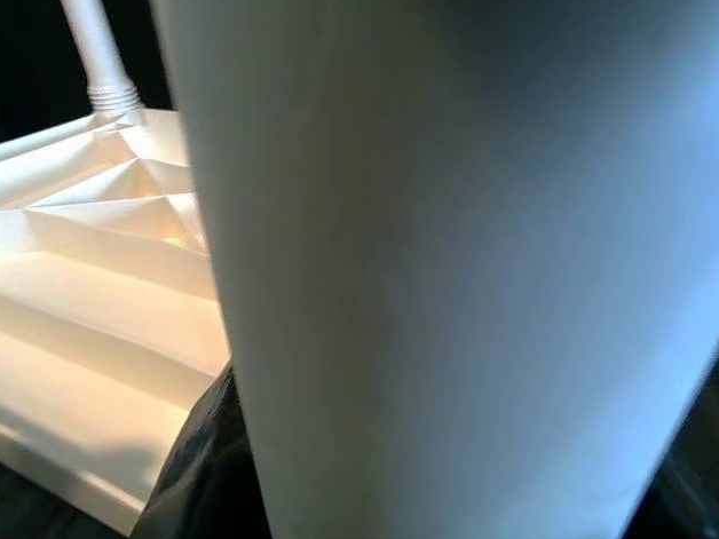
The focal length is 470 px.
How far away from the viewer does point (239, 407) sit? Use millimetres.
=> 68mm
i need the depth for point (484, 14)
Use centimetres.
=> 4.3cm
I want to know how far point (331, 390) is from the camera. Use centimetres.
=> 5.8cm
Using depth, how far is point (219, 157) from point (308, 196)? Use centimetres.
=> 1.4cm
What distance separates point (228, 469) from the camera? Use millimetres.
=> 61mm
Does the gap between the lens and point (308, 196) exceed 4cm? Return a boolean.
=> true
